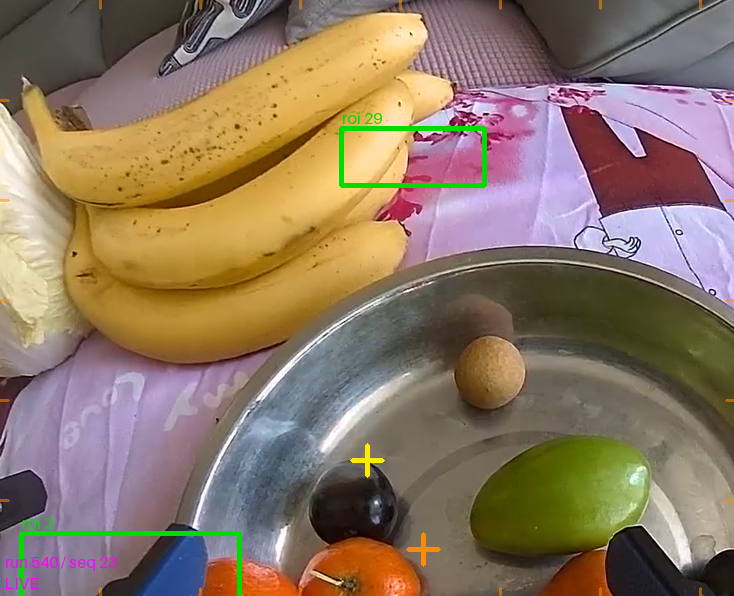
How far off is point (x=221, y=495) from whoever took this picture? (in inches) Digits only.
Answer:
5.9
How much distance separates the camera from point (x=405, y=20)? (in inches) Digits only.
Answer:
7.4
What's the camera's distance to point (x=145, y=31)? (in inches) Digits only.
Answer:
31.7
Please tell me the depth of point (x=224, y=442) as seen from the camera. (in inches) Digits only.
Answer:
6.1
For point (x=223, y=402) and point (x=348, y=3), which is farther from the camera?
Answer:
point (x=348, y=3)
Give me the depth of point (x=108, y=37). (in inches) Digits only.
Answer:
32.3
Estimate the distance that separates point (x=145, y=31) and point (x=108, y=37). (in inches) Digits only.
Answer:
4.1
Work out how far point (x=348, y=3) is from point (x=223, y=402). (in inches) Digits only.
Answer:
15.9
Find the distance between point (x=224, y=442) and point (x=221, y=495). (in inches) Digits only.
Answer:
0.7
